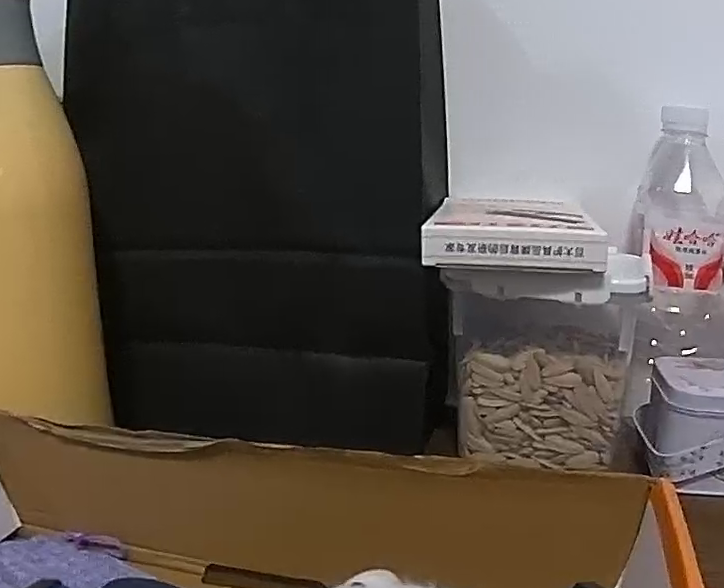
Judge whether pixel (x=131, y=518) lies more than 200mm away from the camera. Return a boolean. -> true
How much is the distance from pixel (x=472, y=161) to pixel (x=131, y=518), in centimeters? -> 34.0
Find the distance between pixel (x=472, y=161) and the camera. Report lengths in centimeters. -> 52.3
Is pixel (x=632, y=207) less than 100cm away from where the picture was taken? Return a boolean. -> true
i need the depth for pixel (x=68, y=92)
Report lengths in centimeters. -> 47.2
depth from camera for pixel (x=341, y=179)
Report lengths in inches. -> 16.9
